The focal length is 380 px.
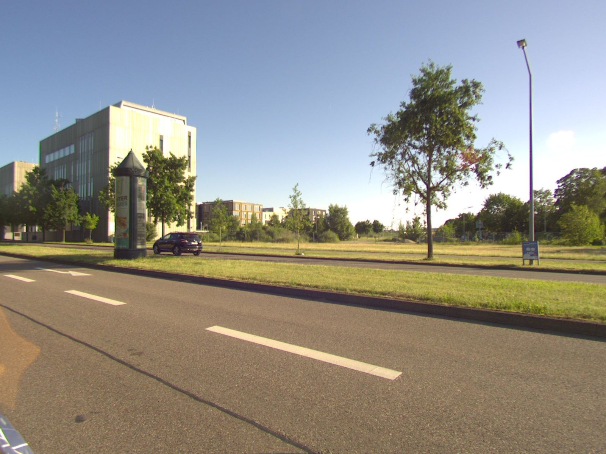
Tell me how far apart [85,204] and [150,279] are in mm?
69659

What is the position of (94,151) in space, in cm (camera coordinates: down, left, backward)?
(-1365, 3905, -6917)

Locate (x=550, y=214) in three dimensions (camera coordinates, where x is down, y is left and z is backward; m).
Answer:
(-2.56, -52.04, -81.66)

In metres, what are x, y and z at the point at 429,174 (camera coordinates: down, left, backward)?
(-2.96, -7.27, -22.07)

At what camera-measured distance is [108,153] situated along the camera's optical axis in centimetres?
6538

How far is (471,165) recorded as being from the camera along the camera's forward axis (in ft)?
72.4

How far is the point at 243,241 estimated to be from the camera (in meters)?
72.0

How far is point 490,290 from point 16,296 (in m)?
11.0

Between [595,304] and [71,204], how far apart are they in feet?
230

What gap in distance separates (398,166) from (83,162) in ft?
226

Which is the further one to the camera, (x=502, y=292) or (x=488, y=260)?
(x=488, y=260)

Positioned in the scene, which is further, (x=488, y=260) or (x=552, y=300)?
(x=488, y=260)

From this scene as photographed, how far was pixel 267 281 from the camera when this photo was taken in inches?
385

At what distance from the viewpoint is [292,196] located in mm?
28663

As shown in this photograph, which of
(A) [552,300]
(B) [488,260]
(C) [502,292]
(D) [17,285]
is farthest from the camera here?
(B) [488,260]

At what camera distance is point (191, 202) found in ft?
133

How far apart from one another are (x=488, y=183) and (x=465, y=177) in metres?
1.81

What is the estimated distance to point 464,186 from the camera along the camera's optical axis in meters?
23.2

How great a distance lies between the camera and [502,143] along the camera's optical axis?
22.1 meters

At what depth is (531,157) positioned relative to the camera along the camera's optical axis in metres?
19.4

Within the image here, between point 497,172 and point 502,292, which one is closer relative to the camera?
point 502,292

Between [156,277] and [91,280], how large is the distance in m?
1.97

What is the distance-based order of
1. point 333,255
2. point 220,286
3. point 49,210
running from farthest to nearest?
point 49,210, point 333,255, point 220,286
